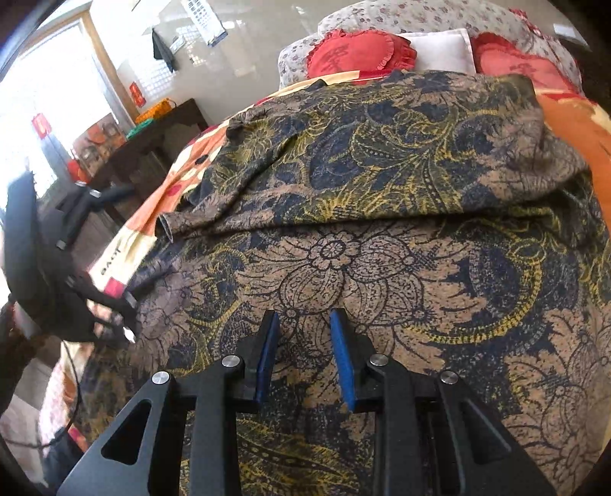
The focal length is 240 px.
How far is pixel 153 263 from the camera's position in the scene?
0.769 feet

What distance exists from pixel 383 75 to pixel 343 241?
1.340 feet

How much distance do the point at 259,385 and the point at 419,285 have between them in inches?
3.46

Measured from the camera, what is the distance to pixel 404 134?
0.166m

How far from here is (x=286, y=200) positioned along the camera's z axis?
188mm

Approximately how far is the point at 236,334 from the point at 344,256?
8.0cm

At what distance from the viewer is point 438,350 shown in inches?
3.39

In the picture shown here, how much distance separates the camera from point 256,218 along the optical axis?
0.642 ft

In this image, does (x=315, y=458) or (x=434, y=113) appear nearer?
(x=315, y=458)

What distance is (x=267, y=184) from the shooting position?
8.75 inches

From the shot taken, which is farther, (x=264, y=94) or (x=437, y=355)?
(x=264, y=94)

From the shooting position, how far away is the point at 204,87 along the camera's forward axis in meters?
1.316

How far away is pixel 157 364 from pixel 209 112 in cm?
193.6

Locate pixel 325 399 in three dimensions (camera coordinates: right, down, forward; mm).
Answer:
(9, 64, 91)

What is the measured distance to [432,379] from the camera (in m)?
0.068

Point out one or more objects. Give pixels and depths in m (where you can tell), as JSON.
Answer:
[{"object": "dark wooden cabinet", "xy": [152, 153], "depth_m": 1.775}, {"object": "white pillow", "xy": [439, 50]}]

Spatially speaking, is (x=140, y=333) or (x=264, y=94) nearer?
(x=140, y=333)

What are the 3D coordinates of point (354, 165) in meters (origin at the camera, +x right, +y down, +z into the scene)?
(0.038, -0.071, 0.171)
